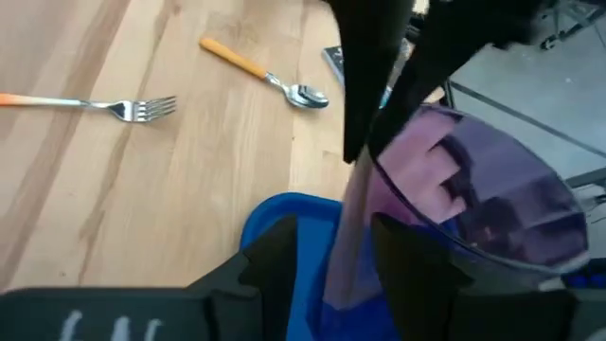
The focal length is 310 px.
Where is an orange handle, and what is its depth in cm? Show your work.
Location: (209, 44)
Opposite edges: (201, 40), (265, 74)
Apparent size = √((265 − 201)² + (74 − 40)²) = 72 px
Actual size ≈ 9.6 cm
Distance from the camera = focal length × actual size / apparent size = 310 × 9.6 / 72 = 41.3 cm
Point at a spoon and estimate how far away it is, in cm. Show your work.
Location: (304, 96)
Opposite edges: (216, 54), (324, 107)
Apparent size = √((324 − 216)² + (107 − 54)²) = 120 px
Actual size ≈ 16.4 cm
Distance from the camera = focal length × actual size / apparent size = 310 × 16.4 / 120 = 42.4 cm
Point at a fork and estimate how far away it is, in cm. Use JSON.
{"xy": [142, 112], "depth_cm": 34.1}
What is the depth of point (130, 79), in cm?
35.0
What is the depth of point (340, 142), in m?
0.450
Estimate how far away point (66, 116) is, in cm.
30.8
